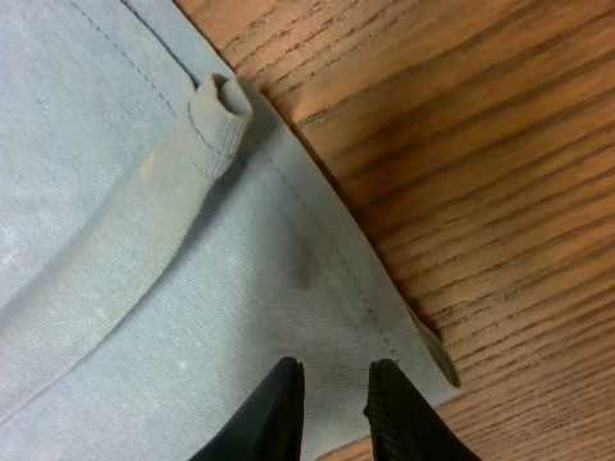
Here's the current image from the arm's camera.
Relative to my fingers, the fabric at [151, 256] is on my left.
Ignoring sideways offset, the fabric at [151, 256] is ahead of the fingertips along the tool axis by 0.03 m.
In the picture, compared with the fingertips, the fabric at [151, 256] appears higher.
